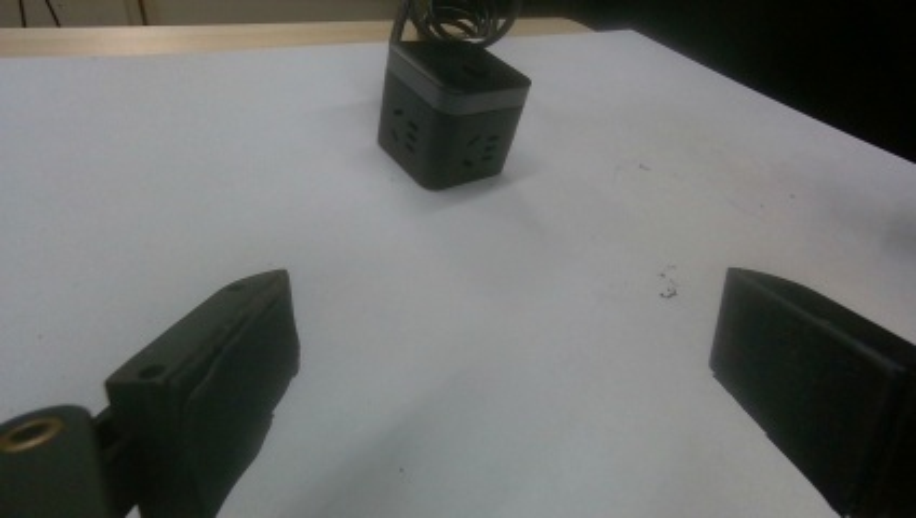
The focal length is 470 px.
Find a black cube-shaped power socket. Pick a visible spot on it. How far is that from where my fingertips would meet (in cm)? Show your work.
Where the fingertips would meet: pixel (498, 290), depth: about 11.4 cm
Black cube-shaped power socket: pixel (452, 100), depth: about 21.8 cm
Ahead = object depth - fingertip depth = 21.8 - 11.4 = 10.4 cm
Right of the fingertips: about -1.2 cm
Down from the fingertips: about -8.1 cm
Distance = sqrt(ahead^2 + right^2 + down^2) = sqrt(10.4^2 + (-1.2)^2 + (-8.1)^2) = 13.2 cm
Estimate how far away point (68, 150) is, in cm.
21.2
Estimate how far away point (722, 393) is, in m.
0.196
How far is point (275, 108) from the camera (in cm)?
27.8
